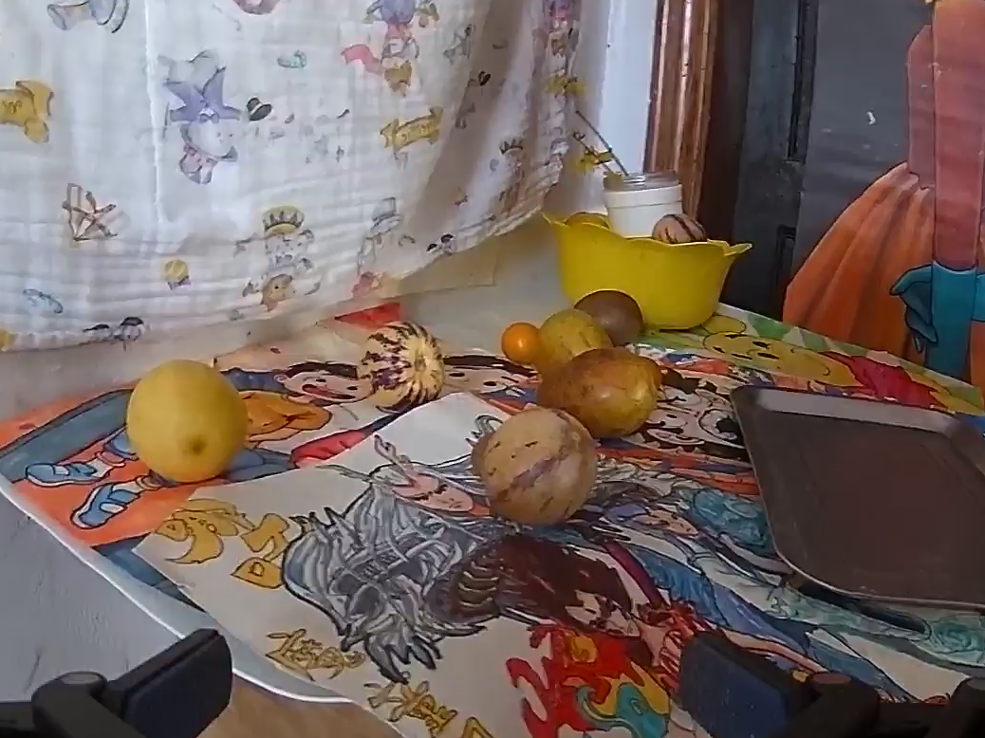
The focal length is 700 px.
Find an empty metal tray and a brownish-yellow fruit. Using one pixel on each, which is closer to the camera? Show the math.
Empty metal tray: pixel (915, 509), depth ≈ 34.0 cm
Brownish-yellow fruit: pixel (606, 391), depth ≈ 37.7 cm
Depths: 34.0 < 37.7
Answer: empty metal tray
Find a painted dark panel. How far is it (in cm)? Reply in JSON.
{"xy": [972, 120], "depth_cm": 69.7}
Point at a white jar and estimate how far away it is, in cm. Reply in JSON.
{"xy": [641, 198], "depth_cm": 63.0}
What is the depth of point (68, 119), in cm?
27.6
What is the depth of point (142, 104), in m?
0.303
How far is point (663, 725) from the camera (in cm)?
18.8
